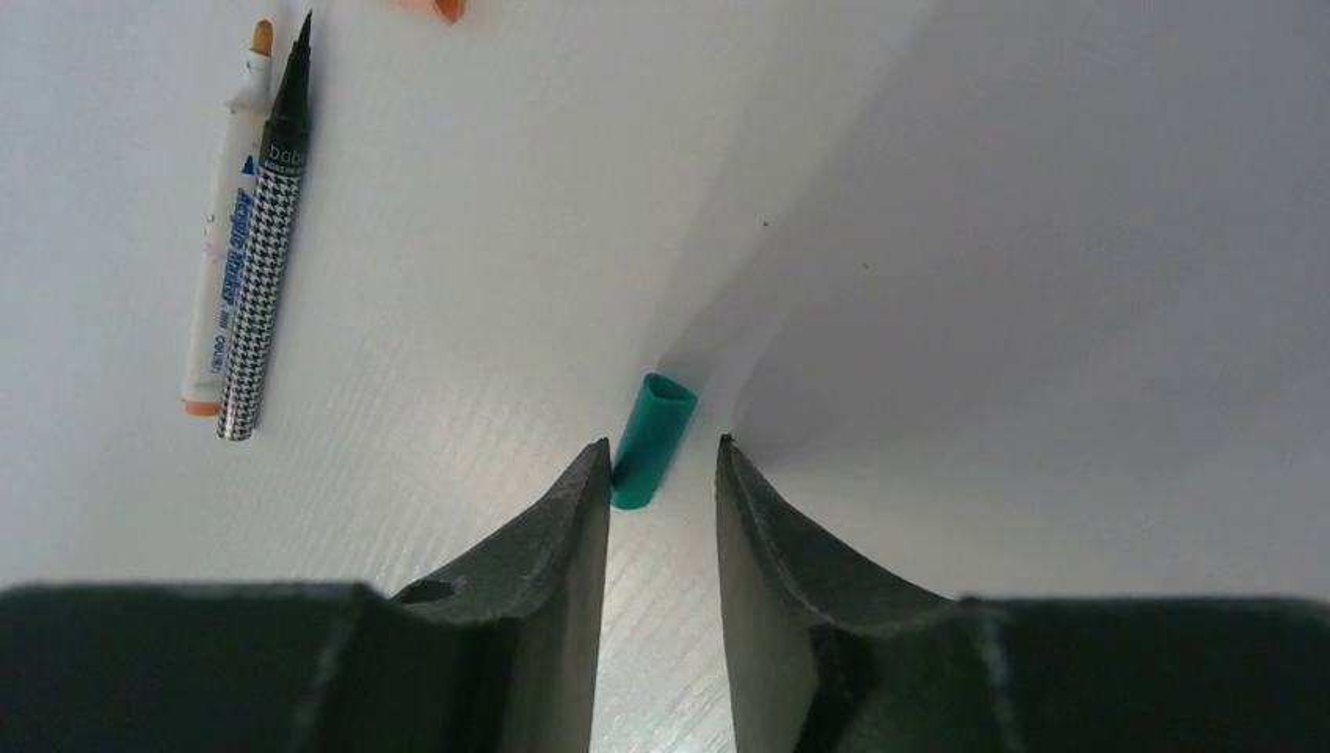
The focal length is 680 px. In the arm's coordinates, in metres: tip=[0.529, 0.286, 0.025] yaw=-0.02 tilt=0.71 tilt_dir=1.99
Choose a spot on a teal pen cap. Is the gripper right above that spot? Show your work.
Teal pen cap: pixel (667, 400)
Spot straight below the gripper: (664, 452)
Offset right in the picture ≈ 0.001 m
Offset up in the picture ≈ 0.012 m
Picture right, in the arm's axes = (cos(yaw), sin(yaw)) = (cos(-0.02), sin(-0.02)) = (1.000, -0.020)
Picture up, in the arm's axes = (-sin(yaw), cos(yaw)) = (0.020, 1.000)
Move = offset right * picture right + offset up * picture up = 0.001 * (1.000, -0.020) + 0.012 * (0.020, 1.000) = (0.001, 0.012) m
Target = tip + move = (0.529, 0.286) + (0.001, 0.012) = (0.530, 0.298) m
Distance to move = sqrt(0.001^2 + 0.012^2) = 0.012 m
Lined up (within 0.02 m)? 0.012 < 0.02, so yes
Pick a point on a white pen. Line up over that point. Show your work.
White pen: pixel (237, 163)
Spot straight below the gripper: (664, 452)
Offset right in the picture ≈ -0.111 m
Offset up in the picture ≈ 0.062 m
Picture right, in the arm's axes = (cos(yaw), sin(yaw)) = (cos(-0.02), sin(-0.02)) = (1.000, -0.020)
Picture up, in the arm's axes = (-sin(yaw), cos(yaw)) = (0.020, 1.000)
Move = offset right * picture right + offset up * picture up = -0.111 * (1.000, -0.020) + 0.062 * (0.020, 1.000) = (-0.110, 0.064) m
Target = tip + move = (0.529, 0.286) + (-0.110, 0.064) = (0.419, 0.350) m
Distance to move = sqrt((-0.110)^2 + 0.064^2) = 0.127 m
Lined up before the move (within 0.02 m)? 0.127 >= 0.02, so no
